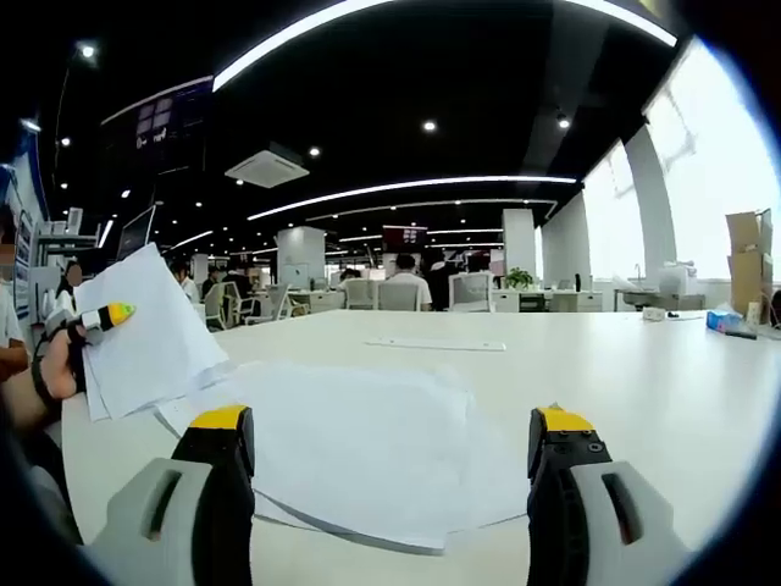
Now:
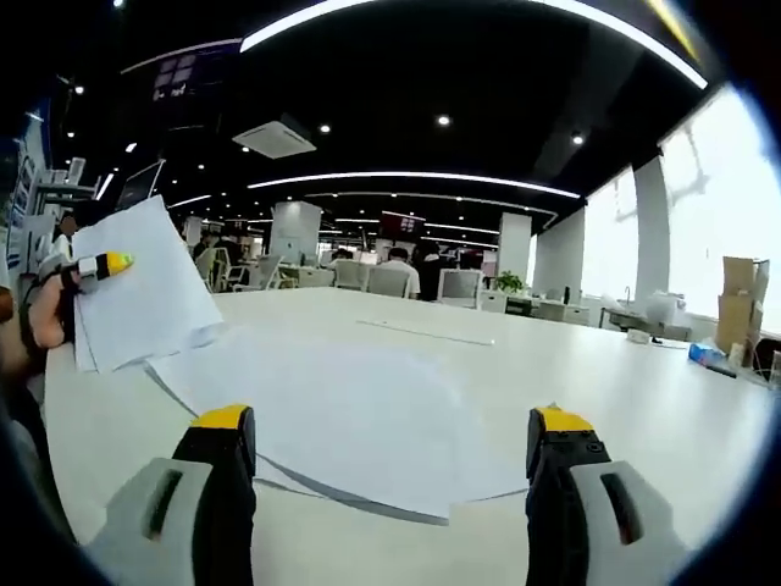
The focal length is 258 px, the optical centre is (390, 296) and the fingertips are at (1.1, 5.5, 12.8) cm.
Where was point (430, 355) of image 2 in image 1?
[437, 370]
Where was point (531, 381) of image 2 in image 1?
[542, 381]
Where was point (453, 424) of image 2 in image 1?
[456, 442]
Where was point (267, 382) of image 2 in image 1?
[270, 418]
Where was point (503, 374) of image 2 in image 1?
[513, 378]
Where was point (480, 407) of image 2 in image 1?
[487, 420]
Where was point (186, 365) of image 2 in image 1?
[192, 407]
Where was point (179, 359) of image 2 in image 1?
[186, 401]
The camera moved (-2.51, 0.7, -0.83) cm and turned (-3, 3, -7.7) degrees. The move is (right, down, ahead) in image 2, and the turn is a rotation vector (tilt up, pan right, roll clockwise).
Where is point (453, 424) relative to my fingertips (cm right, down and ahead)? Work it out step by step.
Match in image 1: (456, 442)
Lens distortion: significant, but it mostly cancels in the depth
Corrected for the turn = (456, 442) rotated by (3, -3, 7.7) degrees = (422, 430)
Disparity in x = 422 - 453 = -31 px
Pixels from centre = 422 - 390 = 32 px
Depth = (focal length * move right - pixels from centre * move ahead) / disparity = (258 * (-2.51) - 32 * (-0.83)) / (-31) = (-647.58 - (-26.56)) / (-31) = -621.02 / (-31) = 20.0 cm
Right of the camera: about 5.4 cm
Down from the camera: about 11.1 cm
Offset = (right, down, depth) - fingertips = (5.4, 11.1, 20.0) - (1.1, 5.5, 12.8) = (4.3, 5.6, 7.2) cm
Is that point where the fingertips would close? no
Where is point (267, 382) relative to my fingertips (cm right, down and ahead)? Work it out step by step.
Match in image 1: (270, 418)
Lens distortion: too large to triangulate
Depth by eye: about 22.2 cm
Right of the camera: about -12.0 cm
Down from the camera: about 8.5 cm
Offset = (right, down, depth) - fingertips = (-12.0, 8.5, 22.2) - (1.1, 5.5, 12.8) = (-13.1, 3.0, 9.4) cm
Is that point where the fingertips would close? no
